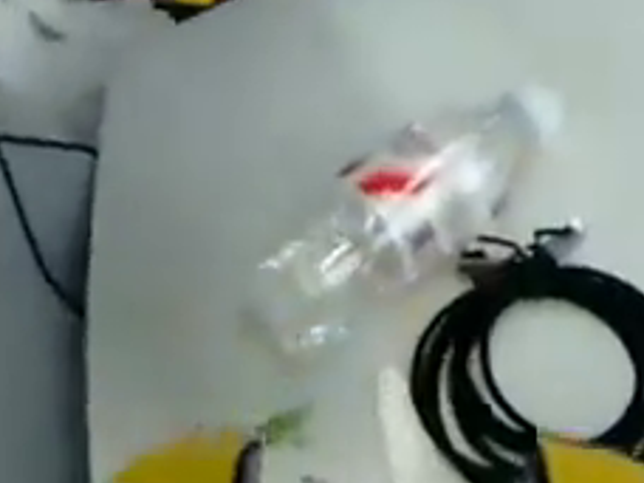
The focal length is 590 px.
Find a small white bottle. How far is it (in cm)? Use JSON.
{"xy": [416, 199], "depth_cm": 24.5}
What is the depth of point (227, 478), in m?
0.09
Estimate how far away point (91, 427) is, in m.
0.26
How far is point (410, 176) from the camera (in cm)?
24.8
